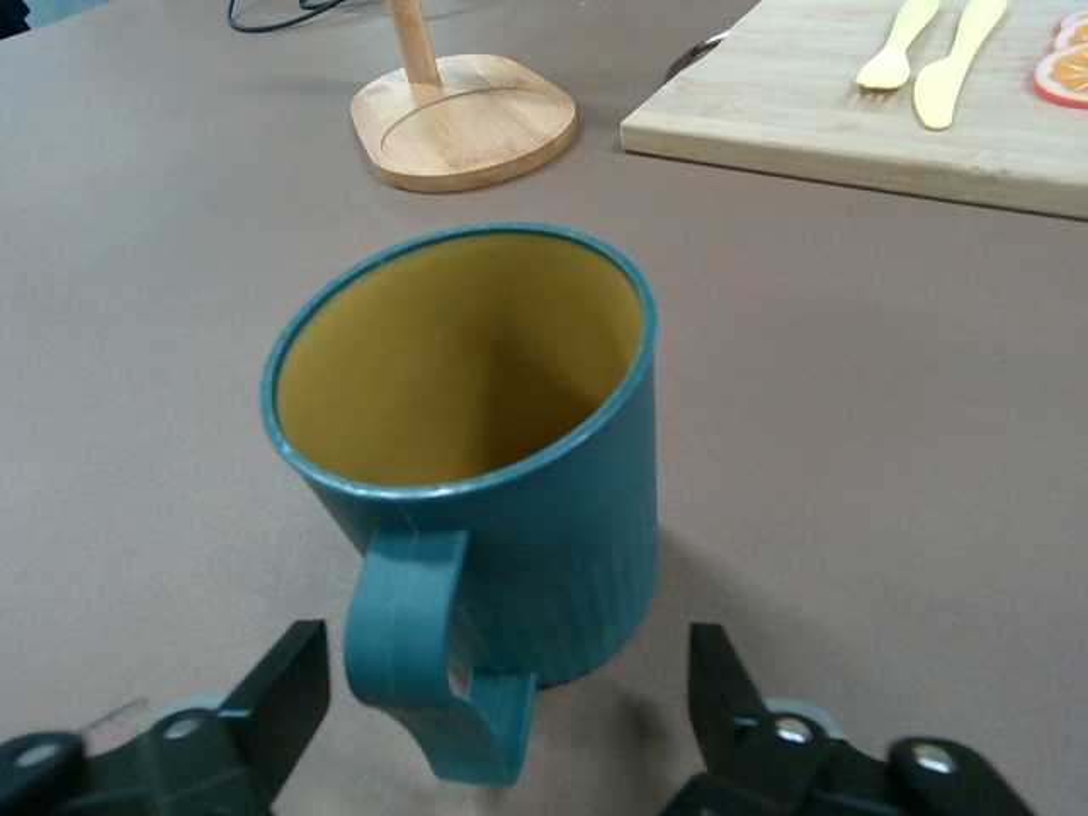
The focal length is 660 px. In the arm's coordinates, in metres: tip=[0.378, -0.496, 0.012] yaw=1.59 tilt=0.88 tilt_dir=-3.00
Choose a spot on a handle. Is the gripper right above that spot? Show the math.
Handle: pixel (473, 735)
Where the gripper would land: (508, 664)
Gap right in the picture ≈ 0.000 m
Gap up in the picture ≈ -0.027 m
Picture right, in the arm's axes = (cos(yaw), sin(yaw)) = (cos(1.59), sin(1.59)) = (-0.019, 1.000)
Picture up, in the arm's axes = (-sin(yaw), cos(yaw)) = (-1.000, -0.019)
Move = gap right · picture right + gap up · picture up = 0.000 · (-0.019, 1.000) + (-0.027) · (-1.000, -0.019) = (0.027, 0.001) m
Target = tip + move = (0.378, -0.496) + (0.027, 0.001) = (0.405, -0.495) m
Distance to move = √(0.027² + 0.001²) = 0.027 m
Lined up (within 0.02 m)? 0.027 ≥ 0.02, so no
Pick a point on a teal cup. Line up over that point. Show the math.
Teal cup: pixel (459, 391)
Where the gripper would land: (508, 664)
Gap right in the picture ≈ -0.010 m
Gap up in the picture ≈ 0.066 m
Picture right, in the arm's axes = (cos(yaw), sin(yaw)) = (cos(1.59), sin(1.59)) = (-0.019, 1.000)
Picture up, in the arm's axes = (-sin(yaw), cos(yaw)) = (-1.000, -0.019)
Move = gap right · picture right + gap up · picture up = -0.010 · (-0.019, 1.000) + 0.066 · (-1.000, -0.019) = (-0.066, -0.011) m
Target = tip + move = (0.378, -0.496) + (-0.066, -0.011) = (0.312, -0.507) m
Distance to move = √((-0.066)² + (-0.011)²) = 0.067 m
Lined up before moving (within 0.02 m)? 0.067 ≥ 0.02, so no
